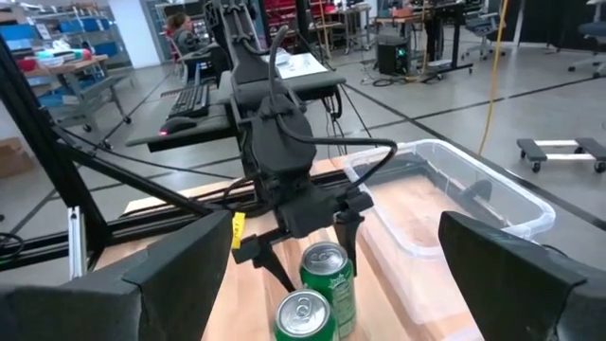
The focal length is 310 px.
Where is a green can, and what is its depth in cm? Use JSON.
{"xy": [327, 266], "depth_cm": 35.5}
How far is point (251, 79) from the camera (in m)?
0.383
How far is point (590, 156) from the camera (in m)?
2.140
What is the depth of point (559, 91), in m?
3.574
